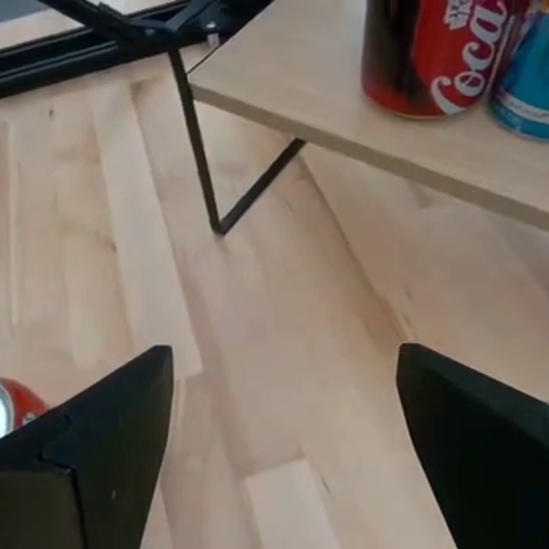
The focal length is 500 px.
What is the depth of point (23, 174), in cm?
49.3
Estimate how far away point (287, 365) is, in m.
0.346
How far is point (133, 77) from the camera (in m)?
0.569
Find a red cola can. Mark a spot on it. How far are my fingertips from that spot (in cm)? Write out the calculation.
Where the fingertips would meet: pixel (295, 362), depth ~ 10.9 cm
Red cola can: pixel (433, 38), depth ~ 22.0 cm
Ahead = object depth - fingertip depth = 22.0 - 10.9 = 11.1 cm
Right of the fingertips ~ 7.3 cm
Down from the fingertips ~ -12.5 cm
Total distance = sqrt(ahead**2 + right**2 + down**2) = sqrt(11.1**2 + 7.3**2 + (-12.5)**2) = 18.2 cm
